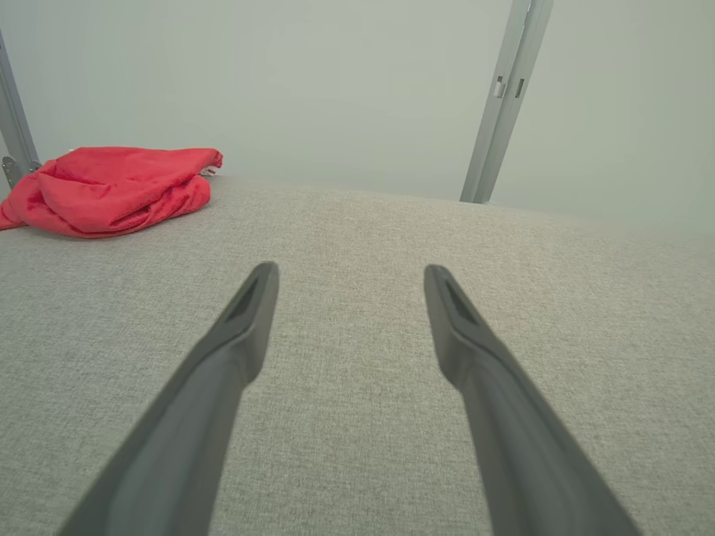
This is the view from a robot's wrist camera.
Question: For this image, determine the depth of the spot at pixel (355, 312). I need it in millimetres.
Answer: The spot at pixel (355, 312) sits about 272 mm away.

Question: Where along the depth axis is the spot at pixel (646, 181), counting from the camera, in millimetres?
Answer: Roughly 797 mm.

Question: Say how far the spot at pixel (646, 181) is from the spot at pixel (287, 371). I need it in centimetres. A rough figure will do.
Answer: Roughly 92 cm in a straight line.

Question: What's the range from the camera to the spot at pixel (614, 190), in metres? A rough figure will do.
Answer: About 0.81 m.

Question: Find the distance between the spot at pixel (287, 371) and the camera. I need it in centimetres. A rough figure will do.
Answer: The depth is 23 cm.

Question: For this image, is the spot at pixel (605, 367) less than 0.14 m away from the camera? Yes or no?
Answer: no

